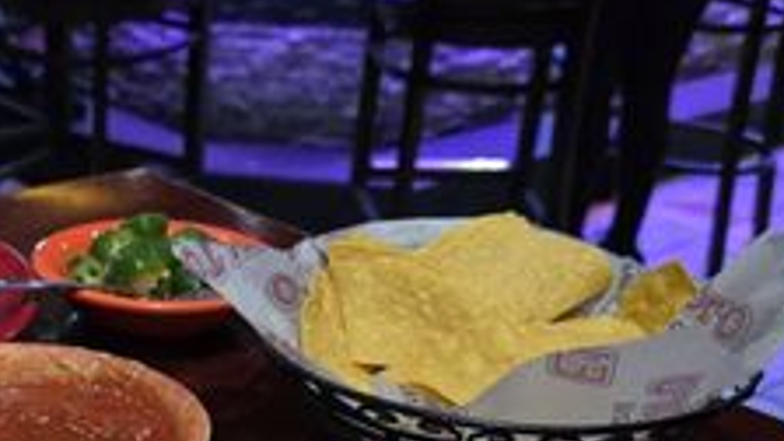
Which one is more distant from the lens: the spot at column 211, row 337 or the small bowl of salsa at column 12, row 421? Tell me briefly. The spot at column 211, row 337, it's more distant.
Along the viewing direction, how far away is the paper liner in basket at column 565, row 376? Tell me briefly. It's roughly 68.5 cm from the lens.
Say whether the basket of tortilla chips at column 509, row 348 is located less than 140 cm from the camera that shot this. yep
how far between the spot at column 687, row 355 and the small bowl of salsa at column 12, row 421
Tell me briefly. About 22.7 cm, straight-line.
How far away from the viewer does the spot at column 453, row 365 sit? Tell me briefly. Estimated at 72.7 cm.
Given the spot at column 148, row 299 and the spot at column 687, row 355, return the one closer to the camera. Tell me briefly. Should be the spot at column 687, row 355.
